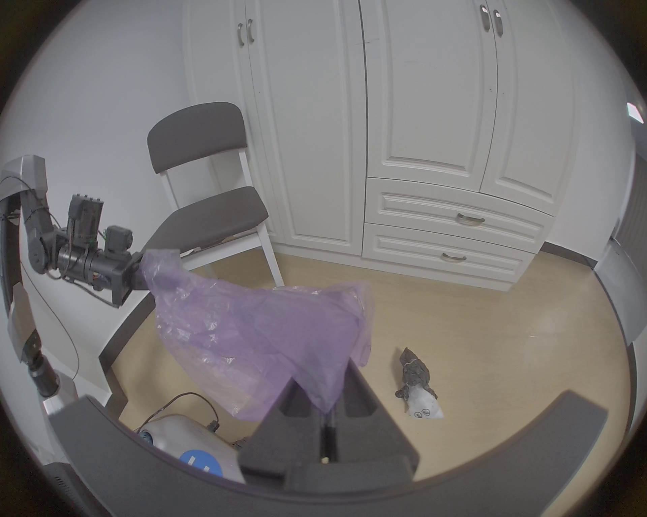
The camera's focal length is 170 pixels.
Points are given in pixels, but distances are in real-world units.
distance point <220, 216> and point <239, 198>
No need to be exact.
Answer:
131 millimetres
How far is it from point <229, 165> over to point <303, 180>? No need to be exact.
Answer:
385 millimetres
Range to point <303, 180>? No need to be exact.
Answer:
650 millimetres
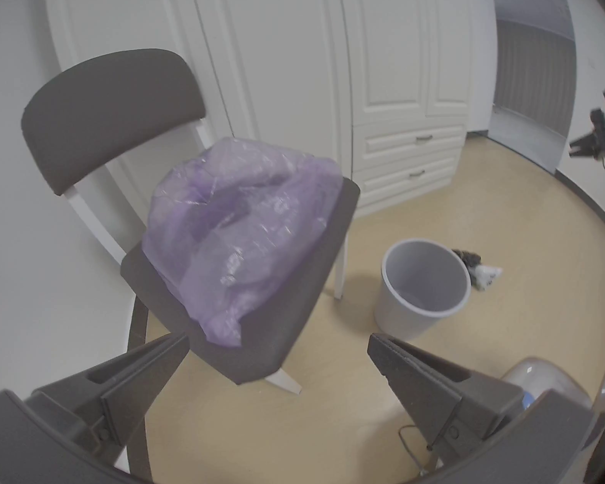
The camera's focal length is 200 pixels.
distance point <436, 255> and point <237, 359>
No need to be exact.
Answer:
559 millimetres
How far is it from point <329, 367> over to point <458, 224>? No need to be exact.
Answer:
882 millimetres
Range to point <436, 255>? No need to be exact.
Answer:
507 millimetres
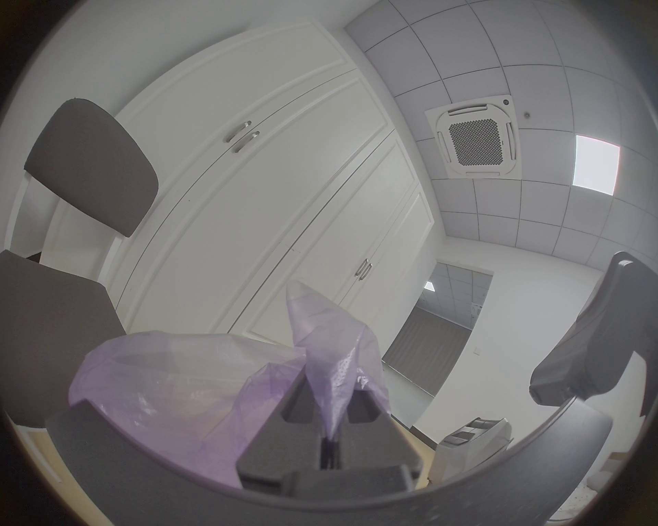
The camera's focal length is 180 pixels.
distance point <276, 114> and point <442, 200>
No need to be exact.
Answer:
2535 millimetres
How far is it from point <270, 315> over to point <329, 254>? No need to be exact.
Answer:
357 millimetres
Range to point <356, 236>? No need to be exact.
Answer:
843 millimetres
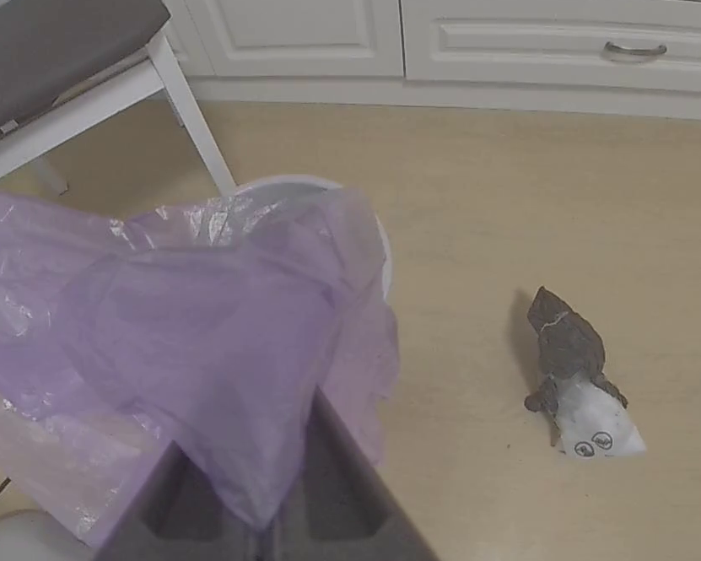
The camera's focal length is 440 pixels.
distance point <654, 111> and point <514, 57>
No need to be exact.
Answer:
314 millimetres
How far is it from point <643, 179> over to point <501, 277>? No need to be exact.
Answer:
324 millimetres
Range to point <423, 269>? No need to be exact.
Answer:
681 millimetres
